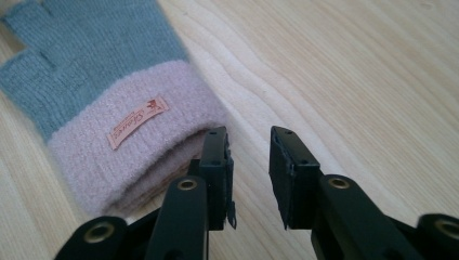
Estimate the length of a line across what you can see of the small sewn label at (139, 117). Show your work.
Physical size ≈ 3.1 cm
Endpoints: (109, 141), (163, 99)
Size in the image = √((163 − 109)² + (141 − 99)²) = 68 px
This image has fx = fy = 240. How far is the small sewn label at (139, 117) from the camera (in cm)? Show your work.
Distance from the camera = focal length × physical size ÷ size in the image = 240 × 3.1 ÷ 68 = 10.9 cm
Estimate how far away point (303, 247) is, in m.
0.13
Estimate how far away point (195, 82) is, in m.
0.12
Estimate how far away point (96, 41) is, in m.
0.16
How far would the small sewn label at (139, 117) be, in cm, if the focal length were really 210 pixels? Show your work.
Distance from the camera = focal length × physical size ÷ size in the image = 210 × 3.1 ÷ 68 = 9.6 cm
